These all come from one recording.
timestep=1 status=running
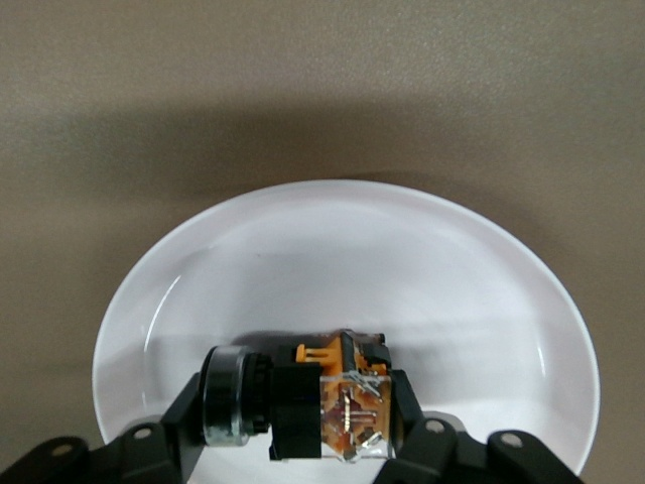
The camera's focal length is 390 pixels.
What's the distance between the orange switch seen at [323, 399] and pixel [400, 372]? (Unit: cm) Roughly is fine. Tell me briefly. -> The distance is about 3 centimeters.
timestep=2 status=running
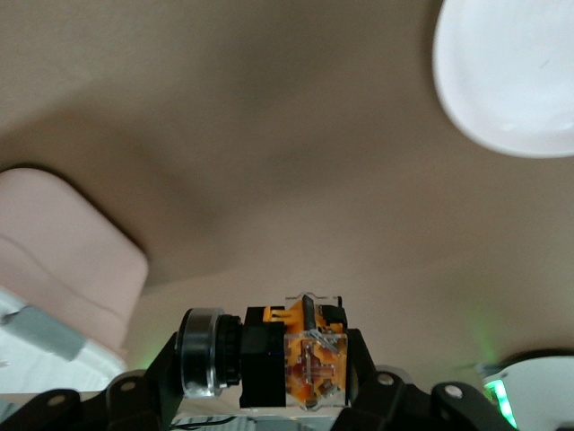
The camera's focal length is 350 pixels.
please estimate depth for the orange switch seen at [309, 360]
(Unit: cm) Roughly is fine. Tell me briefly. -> Somewhere near 13 centimeters.
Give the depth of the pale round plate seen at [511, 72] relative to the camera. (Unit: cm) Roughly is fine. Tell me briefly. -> Roughly 23 centimeters.
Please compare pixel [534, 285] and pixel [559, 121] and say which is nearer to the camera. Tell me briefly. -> Pixel [559, 121] is closest.
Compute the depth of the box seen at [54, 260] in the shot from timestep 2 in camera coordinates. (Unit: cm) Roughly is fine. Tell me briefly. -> The depth is 33 centimeters.
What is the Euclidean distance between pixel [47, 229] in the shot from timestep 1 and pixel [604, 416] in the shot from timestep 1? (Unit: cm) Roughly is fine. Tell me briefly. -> Just about 24 centimeters.
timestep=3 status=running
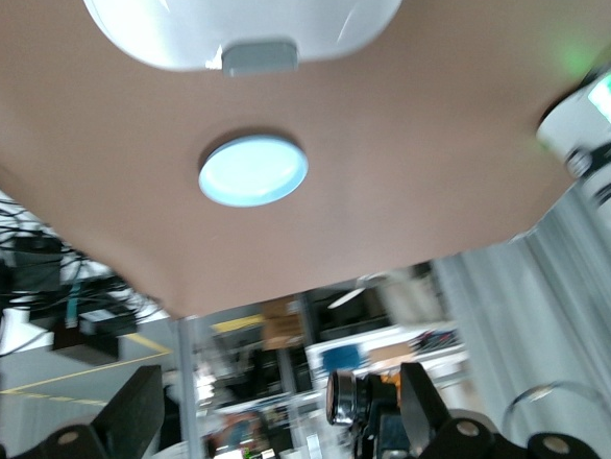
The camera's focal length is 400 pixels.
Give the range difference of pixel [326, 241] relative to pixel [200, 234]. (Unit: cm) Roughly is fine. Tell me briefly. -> Estimated 18 centimeters.
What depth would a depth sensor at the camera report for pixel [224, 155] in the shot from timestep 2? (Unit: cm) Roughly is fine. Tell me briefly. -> Its depth is about 32 centimeters.
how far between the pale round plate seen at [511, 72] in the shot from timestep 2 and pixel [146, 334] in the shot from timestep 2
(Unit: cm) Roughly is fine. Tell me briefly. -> I get 66 centimeters.
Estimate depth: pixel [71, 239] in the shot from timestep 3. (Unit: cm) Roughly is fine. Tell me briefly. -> That's 79 centimeters.
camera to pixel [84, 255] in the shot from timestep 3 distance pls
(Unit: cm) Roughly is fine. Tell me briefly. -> About 85 centimeters.
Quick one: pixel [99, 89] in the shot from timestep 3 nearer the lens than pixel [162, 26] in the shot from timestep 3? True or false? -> false
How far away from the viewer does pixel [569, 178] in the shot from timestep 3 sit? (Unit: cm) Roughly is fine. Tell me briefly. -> About 108 centimeters from the camera.
